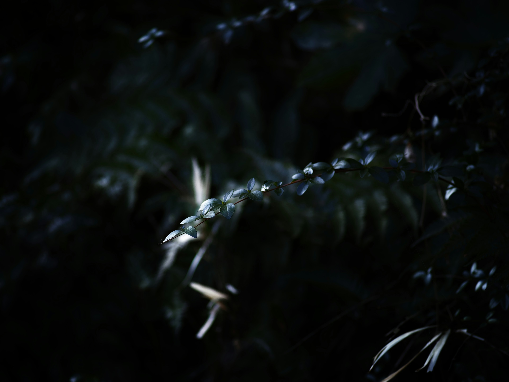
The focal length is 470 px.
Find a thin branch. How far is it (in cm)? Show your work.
Pixel: (306, 179)
Edges: (160, 242), (453, 183)
Size in the image = sqrt((453 - 160)**2 + (242 - 183)**2) = 299 px
Physical size ~ 25.0 cm
Depth = focal length * physical size / size in the image = 470 * 25.0 / 299 = 39.3 cm
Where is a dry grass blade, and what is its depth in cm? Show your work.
Pixel: (395, 343)
Edges: (369, 368), (432, 326)
Size in the image = sqrt((432 - 369)**2 + (368 - 326)**2) = 76 px
Physical size ~ 6.6 cm
Depth = focal length * physical size / size in the image = 470 * 6.6 / 76 = 40.8 cm
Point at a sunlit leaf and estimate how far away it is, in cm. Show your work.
Pixel: (435, 352)
Edges: (426, 372), (449, 329)
Size in the image = sqrt((449 - 426)**2 + (372 - 329)**2) = 49 px
Physical size ~ 4.1 cm
Depth = focal length * physical size / size in the image = 470 * 4.1 / 49 = 39.3 cm
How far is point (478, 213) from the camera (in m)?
0.441
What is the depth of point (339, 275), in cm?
61.5
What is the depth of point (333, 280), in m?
0.611
